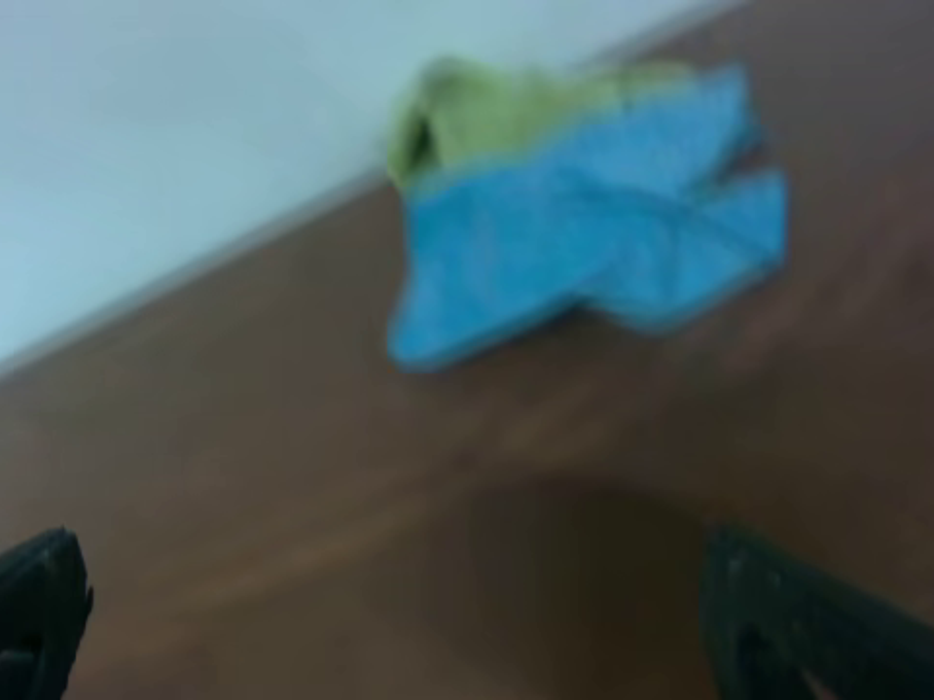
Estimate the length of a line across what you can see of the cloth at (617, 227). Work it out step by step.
Actual size ~ 23.3 cm
Edge pixels: (397, 310), (768, 171)
Apparent size = sqrt((768 - 397)**2 + (310 - 171)**2) = 396 px
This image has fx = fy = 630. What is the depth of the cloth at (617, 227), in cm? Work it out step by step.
Distance = focal length * actual size / apparent size = 630 * 23.3 / 396 = 37.1 cm
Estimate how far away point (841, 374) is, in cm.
26.1
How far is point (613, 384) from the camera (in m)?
0.30
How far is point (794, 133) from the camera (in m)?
0.38
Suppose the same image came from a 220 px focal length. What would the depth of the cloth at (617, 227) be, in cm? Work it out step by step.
Distance = focal length * actual size / apparent size = 220 * 23.3 / 396 = 12.9 cm
